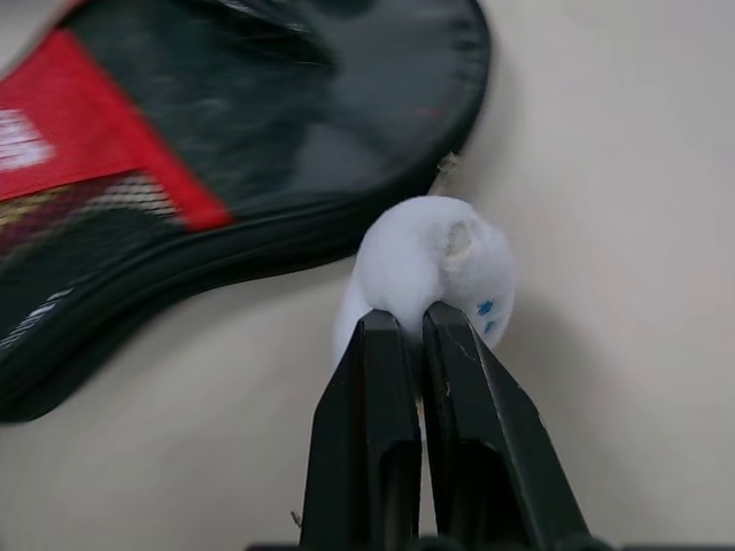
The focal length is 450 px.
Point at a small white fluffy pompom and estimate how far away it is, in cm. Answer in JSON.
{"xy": [431, 276], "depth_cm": 8.8}
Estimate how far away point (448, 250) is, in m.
0.091
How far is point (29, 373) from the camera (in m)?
0.148
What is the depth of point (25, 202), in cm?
15.8
